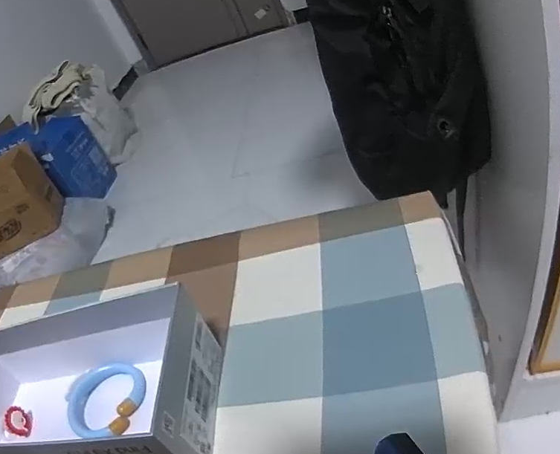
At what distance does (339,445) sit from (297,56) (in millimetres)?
1896

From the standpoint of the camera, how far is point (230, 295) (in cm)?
31.7

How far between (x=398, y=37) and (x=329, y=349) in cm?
28.6

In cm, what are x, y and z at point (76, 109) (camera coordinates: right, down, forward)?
(-65.3, -41.3, 138.8)

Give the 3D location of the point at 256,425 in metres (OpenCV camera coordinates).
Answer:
(-0.010, 0.106, 0.230)

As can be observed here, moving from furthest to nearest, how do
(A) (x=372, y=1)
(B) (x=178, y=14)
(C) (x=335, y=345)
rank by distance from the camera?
(B) (x=178, y=14), (A) (x=372, y=1), (C) (x=335, y=345)

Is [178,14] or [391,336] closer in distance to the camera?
[391,336]

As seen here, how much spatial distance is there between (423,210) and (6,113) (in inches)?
61.70

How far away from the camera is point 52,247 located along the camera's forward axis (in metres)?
1.076

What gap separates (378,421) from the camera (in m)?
0.212

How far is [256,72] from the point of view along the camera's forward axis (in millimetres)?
1895

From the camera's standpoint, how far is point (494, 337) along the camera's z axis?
584 mm

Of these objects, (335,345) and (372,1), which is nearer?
(335,345)

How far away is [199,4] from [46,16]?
83.3cm

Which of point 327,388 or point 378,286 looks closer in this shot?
point 327,388

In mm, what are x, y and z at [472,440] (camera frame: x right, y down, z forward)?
(96, 95, 187)

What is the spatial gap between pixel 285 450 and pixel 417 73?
336 millimetres

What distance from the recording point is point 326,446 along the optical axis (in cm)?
20.9

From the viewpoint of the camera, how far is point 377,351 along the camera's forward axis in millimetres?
245

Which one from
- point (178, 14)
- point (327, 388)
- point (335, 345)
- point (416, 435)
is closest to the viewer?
point (416, 435)

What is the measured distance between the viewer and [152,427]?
17.2cm

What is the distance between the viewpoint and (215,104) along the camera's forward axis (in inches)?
69.03

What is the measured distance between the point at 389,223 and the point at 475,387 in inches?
5.51
